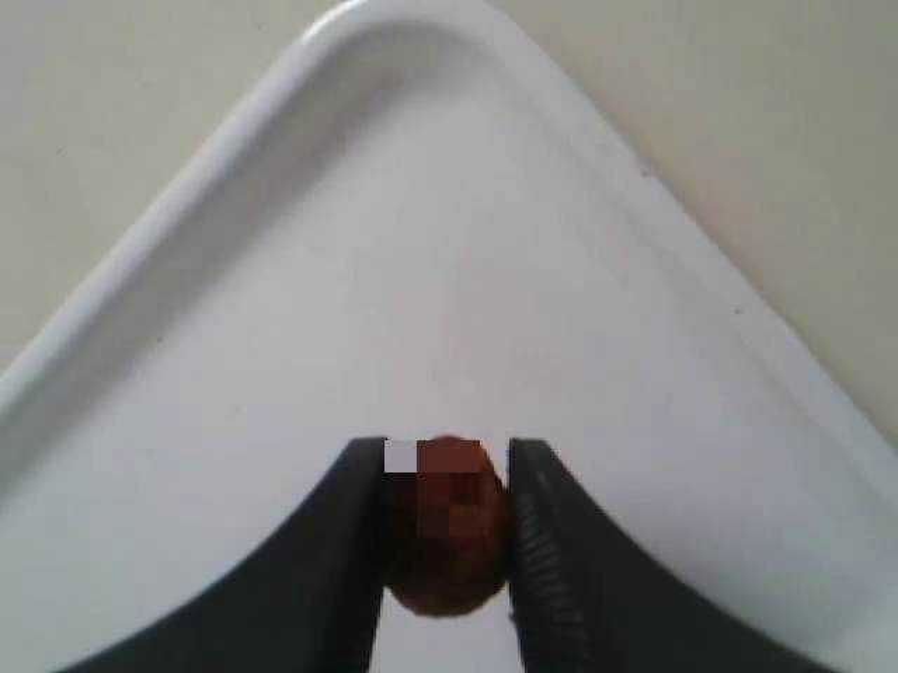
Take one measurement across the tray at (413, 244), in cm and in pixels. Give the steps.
Physical size: about 17.3 cm
Edge pixels: (38, 335), (794, 335)
Apparent size = 794 - 38 = 756 px
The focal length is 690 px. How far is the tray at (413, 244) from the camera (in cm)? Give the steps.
Distance from the camera = focal length * physical size / apparent size = 690 * 17.3 / 756 = 15.8 cm
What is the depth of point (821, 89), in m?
0.130
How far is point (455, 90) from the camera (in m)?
0.140
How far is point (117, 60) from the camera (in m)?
0.152
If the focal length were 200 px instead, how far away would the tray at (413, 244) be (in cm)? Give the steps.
Distance from the camera = focal length * physical size / apparent size = 200 * 17.3 / 756 = 4.6 cm
